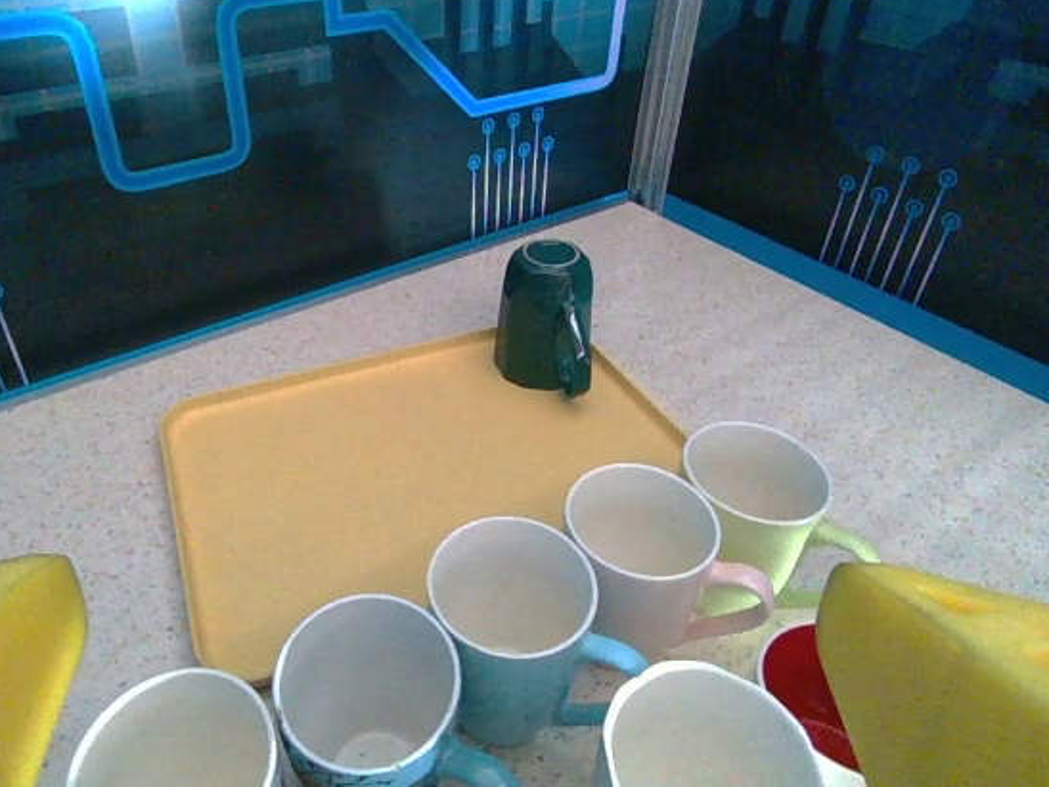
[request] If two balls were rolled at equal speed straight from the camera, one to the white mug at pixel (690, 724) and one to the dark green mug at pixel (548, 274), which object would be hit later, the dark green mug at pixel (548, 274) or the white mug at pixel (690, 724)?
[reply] the dark green mug
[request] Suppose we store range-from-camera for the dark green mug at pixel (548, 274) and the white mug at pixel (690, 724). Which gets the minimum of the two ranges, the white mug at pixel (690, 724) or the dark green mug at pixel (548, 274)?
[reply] the white mug
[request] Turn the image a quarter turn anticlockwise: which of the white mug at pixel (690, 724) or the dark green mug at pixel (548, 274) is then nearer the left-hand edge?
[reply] the dark green mug
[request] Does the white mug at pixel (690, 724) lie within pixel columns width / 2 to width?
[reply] yes
